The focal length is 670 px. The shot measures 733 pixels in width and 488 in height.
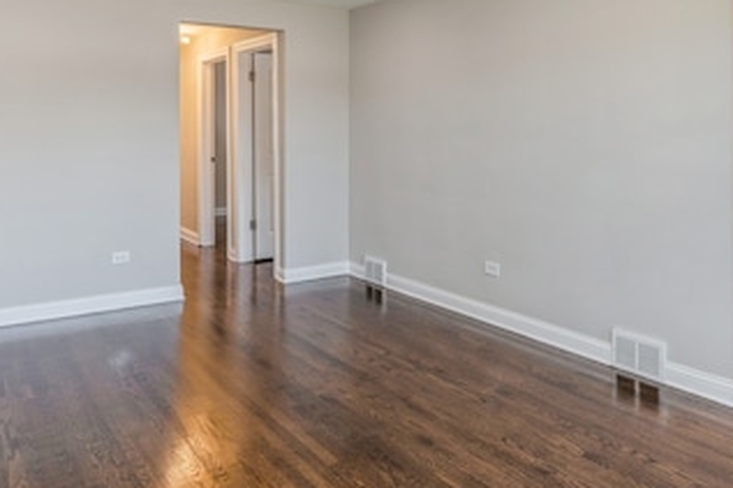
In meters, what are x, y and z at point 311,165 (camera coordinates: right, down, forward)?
(-0.49, -0.71, 5.81)

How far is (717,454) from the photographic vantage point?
2.88 meters

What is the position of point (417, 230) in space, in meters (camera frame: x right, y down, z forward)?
(0.40, -0.13, 5.28)

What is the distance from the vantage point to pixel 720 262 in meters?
3.28

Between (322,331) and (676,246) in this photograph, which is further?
(322,331)

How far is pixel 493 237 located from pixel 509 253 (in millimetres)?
174

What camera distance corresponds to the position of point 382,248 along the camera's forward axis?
5.69m

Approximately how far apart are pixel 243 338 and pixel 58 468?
1.69 metres

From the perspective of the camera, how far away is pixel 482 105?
4.52 metres

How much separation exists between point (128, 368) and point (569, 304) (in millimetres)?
2565

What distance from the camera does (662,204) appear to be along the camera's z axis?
3492mm

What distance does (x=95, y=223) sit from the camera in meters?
4.82

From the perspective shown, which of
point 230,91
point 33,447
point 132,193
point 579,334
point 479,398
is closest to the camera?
point 33,447

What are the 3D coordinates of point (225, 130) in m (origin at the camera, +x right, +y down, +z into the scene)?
(-1.63, -1.33, 7.56)

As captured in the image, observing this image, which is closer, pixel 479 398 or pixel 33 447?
pixel 33 447

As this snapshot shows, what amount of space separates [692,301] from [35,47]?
14.2 ft

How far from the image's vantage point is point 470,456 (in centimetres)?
285

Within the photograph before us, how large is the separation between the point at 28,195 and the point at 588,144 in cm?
367

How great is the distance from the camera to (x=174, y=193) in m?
5.10

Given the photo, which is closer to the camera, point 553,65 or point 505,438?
point 505,438

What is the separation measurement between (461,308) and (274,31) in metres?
2.75

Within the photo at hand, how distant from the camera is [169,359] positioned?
3.95 m

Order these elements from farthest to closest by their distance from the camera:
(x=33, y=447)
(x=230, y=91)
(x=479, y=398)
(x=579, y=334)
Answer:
(x=230, y=91) > (x=579, y=334) > (x=479, y=398) > (x=33, y=447)
